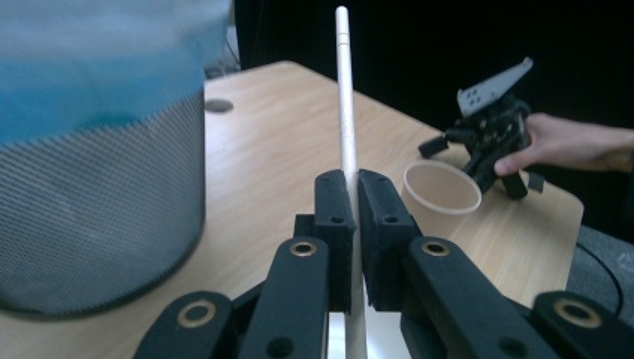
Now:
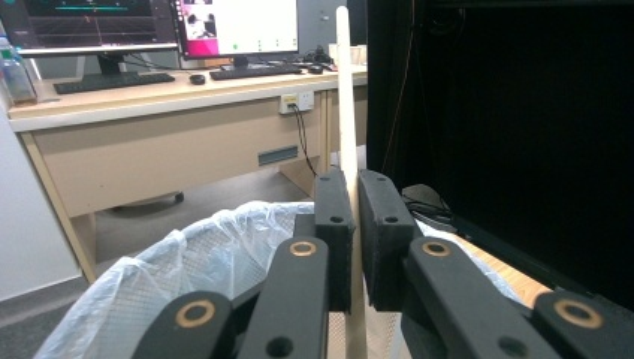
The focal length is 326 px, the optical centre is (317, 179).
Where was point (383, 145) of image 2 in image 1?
[254, 19]
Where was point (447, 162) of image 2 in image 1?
[318, 42]
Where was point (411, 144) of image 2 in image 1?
[284, 21]
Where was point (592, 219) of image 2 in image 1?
[425, 85]
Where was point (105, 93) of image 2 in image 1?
out of view
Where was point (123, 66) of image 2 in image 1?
out of view
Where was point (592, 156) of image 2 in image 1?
[429, 26]
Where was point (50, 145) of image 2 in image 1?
out of view
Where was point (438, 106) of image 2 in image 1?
out of view
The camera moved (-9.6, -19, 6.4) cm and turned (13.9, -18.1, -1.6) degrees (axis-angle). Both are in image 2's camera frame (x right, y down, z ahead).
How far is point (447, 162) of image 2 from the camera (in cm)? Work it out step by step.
Match in image 1: (318, 42)
Lens distortion: small
Without the rotation = (318, 42) rotated by (-13.9, 18.1, 1.6) degrees = (424, 125)
Parallax in y = 125 - 162 = -37 px
Pixels from centre = 125 - 179 = -54 px
Depth = (focal length * move down - pixels from centre * move ahead) / parallax = (326 * (-19) - (-54) * 6.4) / (-37) = (-6194 - (-345.6)) / (-37) = -5848.4 / (-37) = 158.1 cm
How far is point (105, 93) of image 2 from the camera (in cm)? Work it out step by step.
Match in image 1: out of view, so can't triangulate
Depth ~ 125.6 cm
